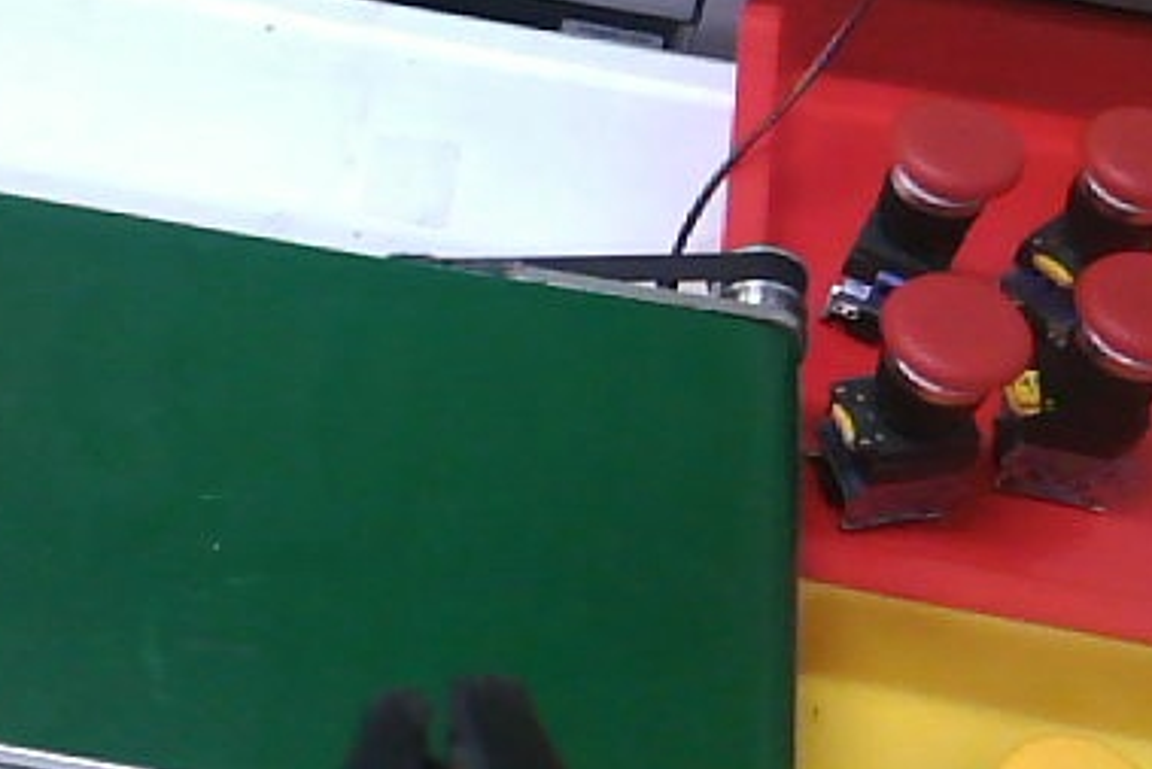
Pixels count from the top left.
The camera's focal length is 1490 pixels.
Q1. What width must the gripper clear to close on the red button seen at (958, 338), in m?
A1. 0.036 m

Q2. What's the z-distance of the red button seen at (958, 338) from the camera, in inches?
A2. 14.9 in

